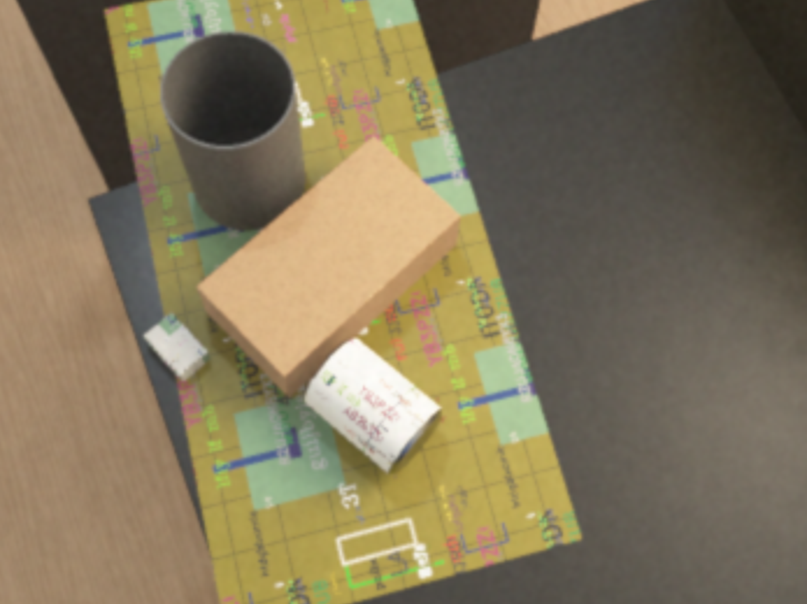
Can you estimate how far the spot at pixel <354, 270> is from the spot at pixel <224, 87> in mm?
222
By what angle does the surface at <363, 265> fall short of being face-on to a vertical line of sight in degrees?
0
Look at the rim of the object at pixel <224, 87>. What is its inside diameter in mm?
114
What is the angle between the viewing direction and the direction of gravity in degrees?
19
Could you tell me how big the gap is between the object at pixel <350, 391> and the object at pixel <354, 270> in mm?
9
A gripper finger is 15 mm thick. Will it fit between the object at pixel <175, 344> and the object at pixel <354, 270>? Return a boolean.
True
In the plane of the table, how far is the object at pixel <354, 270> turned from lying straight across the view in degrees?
44
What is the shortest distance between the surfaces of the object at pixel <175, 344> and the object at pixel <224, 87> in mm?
106
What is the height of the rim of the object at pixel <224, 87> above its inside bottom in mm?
184
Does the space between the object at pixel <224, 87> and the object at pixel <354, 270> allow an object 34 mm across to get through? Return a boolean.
False
